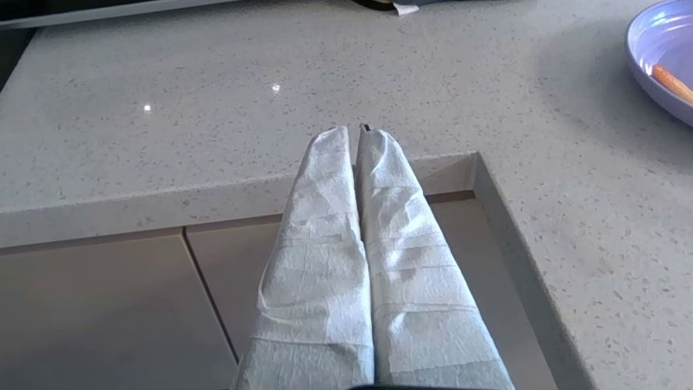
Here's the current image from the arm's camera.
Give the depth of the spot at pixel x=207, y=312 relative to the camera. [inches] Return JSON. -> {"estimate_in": 17.5}
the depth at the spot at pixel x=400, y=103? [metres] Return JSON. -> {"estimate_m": 0.389}
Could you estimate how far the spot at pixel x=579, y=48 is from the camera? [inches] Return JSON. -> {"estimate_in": 16.9}
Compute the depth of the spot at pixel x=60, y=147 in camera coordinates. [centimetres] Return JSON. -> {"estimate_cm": 37.2}
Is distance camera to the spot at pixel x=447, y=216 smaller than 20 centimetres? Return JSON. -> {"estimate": false}
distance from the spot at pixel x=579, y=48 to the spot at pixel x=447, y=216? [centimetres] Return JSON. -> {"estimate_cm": 18.9}
